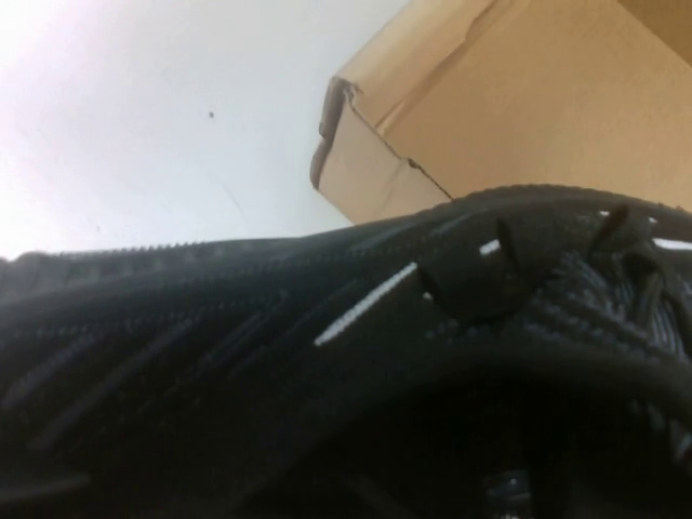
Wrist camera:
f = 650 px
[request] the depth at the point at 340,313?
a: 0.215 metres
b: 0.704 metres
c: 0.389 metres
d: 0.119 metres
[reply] d: 0.119 metres
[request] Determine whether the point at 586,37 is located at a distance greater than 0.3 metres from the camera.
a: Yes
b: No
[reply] a: Yes
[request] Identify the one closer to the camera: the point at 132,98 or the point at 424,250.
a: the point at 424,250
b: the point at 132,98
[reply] a: the point at 424,250
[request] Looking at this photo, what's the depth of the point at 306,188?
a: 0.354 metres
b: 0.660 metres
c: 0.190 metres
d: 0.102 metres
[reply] a: 0.354 metres
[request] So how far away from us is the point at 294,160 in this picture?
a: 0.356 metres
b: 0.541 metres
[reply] a: 0.356 metres
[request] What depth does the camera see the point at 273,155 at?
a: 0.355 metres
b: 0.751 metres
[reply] a: 0.355 metres
